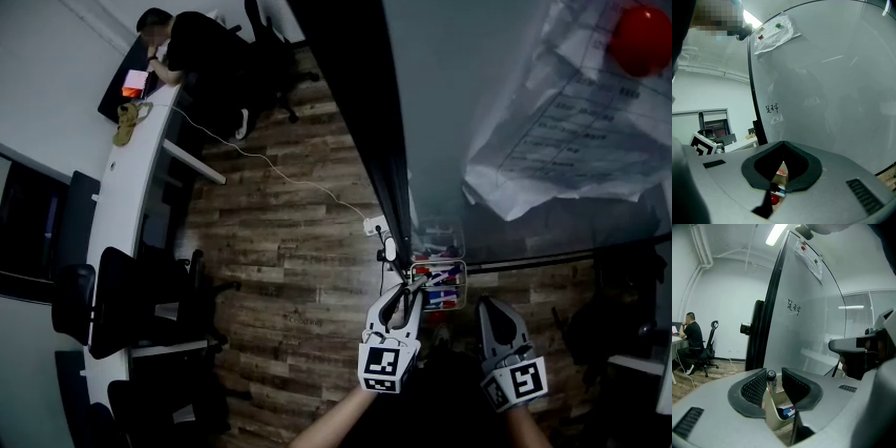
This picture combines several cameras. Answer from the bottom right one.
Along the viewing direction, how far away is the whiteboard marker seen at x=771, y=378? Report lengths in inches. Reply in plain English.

The depth of the whiteboard marker seen at x=771, y=378 is 3.8 in.

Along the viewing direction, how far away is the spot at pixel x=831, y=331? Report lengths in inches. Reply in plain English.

The depth of the spot at pixel x=831, y=331 is 15.3 in.

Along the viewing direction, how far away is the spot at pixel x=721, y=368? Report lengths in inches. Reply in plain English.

The depth of the spot at pixel x=721, y=368 is 39.7 in.

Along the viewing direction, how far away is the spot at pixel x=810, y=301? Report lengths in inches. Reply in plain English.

The depth of the spot at pixel x=810, y=301 is 8.4 in.

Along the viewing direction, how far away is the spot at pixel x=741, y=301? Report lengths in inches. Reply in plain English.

The depth of the spot at pixel x=741, y=301 is 58.7 in.

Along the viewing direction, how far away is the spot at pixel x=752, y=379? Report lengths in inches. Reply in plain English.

The depth of the spot at pixel x=752, y=379 is 2.5 in.

